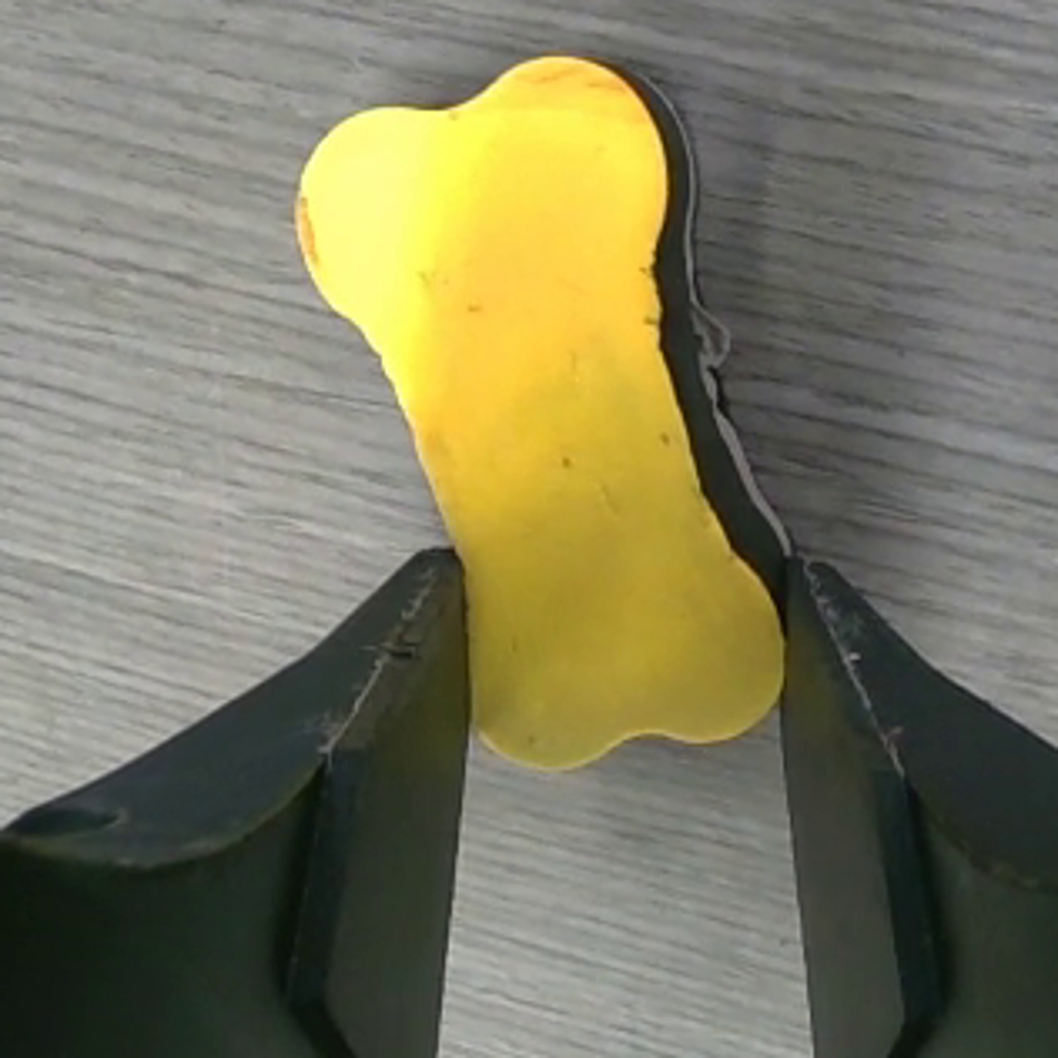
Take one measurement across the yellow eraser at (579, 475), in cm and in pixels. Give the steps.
True span: about 6.7 cm
Edge pixels: (466, 102), (658, 733)
Span in pixels = sqrt((658 - 466)^2 + (733 - 102)^2) = 660 px
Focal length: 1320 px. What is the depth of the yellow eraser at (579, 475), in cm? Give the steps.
Depth = focal length * true span / span in pixels = 1320 * 6.7 / 660 = 13.4 cm
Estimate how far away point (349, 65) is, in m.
0.148
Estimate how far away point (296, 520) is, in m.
0.161
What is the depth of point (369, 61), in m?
0.147
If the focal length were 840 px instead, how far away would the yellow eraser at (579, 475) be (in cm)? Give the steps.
Depth = focal length * true span / span in pixels = 840 * 6.7 / 660 = 8.5 cm
